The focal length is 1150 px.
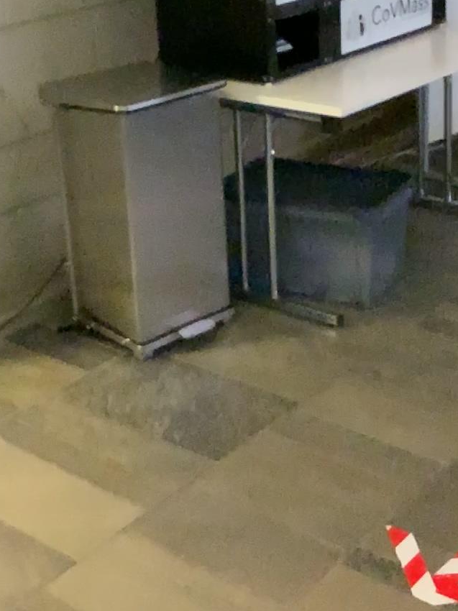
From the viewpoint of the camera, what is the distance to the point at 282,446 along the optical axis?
291 centimetres

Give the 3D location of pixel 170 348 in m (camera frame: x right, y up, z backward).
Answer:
(-0.17, -0.13, -3.39)

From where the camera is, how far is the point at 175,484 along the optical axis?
278cm

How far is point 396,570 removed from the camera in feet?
8.03

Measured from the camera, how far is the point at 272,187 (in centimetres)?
367

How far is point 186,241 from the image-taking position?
11.3ft

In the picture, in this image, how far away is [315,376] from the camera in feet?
10.6

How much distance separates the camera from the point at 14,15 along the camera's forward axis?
3.65m

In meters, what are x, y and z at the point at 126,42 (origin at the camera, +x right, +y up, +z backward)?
(-0.36, 0.93, -3.99)

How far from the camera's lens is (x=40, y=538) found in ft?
8.57

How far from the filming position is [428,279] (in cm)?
380
